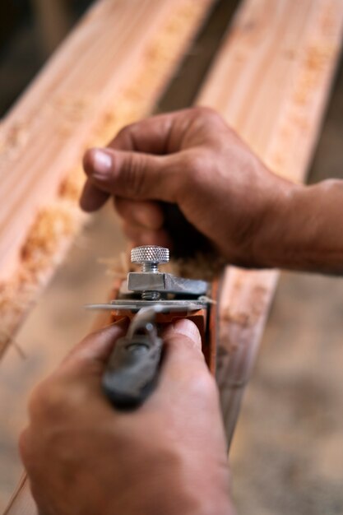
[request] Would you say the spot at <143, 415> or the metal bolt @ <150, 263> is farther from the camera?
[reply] The metal bolt @ <150, 263>
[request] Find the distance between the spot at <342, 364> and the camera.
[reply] 65 centimetres
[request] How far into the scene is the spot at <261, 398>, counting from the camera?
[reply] 63 centimetres
